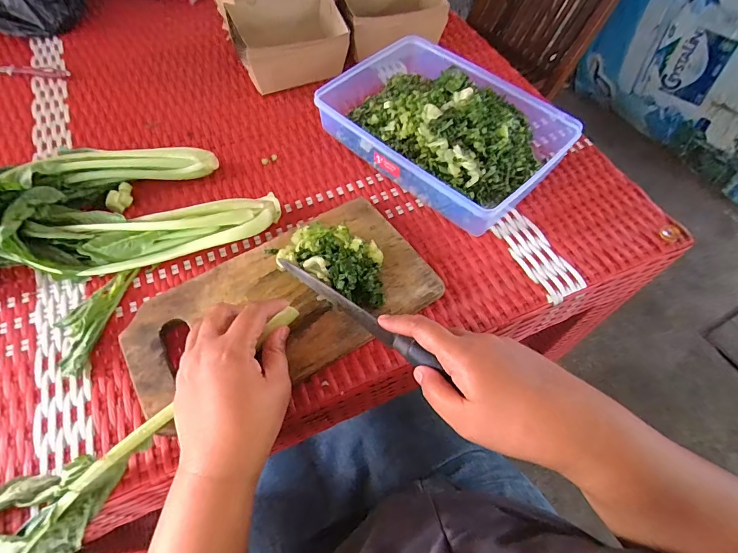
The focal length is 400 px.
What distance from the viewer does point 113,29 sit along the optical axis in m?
0.656

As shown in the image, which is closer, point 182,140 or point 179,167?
point 179,167

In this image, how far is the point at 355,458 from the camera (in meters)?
0.550

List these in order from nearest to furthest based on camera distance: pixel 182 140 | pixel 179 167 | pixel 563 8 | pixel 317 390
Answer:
pixel 317 390
pixel 179 167
pixel 182 140
pixel 563 8

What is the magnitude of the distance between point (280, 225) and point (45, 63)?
499 mm

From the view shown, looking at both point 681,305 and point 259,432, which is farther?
point 681,305

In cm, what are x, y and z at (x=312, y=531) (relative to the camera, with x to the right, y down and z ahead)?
(-6.9, 31.3, 48.8)

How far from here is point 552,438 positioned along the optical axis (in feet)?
0.801

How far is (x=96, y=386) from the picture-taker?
0.357 metres

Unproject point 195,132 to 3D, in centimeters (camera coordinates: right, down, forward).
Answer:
(-22.9, -19.0, 52.7)

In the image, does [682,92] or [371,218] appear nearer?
[371,218]

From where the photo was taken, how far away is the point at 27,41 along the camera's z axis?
0.636 m

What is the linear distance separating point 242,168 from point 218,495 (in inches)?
14.49

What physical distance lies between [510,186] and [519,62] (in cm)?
91.6

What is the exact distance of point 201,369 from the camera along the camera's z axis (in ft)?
0.952

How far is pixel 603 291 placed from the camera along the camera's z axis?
42.7cm

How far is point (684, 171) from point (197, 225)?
1.705 metres

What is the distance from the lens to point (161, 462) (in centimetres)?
32.2

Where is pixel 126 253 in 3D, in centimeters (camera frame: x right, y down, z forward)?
(-24.4, -2.3, 40.0)

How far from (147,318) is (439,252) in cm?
29.8

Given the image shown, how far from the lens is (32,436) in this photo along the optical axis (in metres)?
0.333

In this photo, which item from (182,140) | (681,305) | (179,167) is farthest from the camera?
(681,305)

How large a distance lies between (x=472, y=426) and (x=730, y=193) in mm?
1673
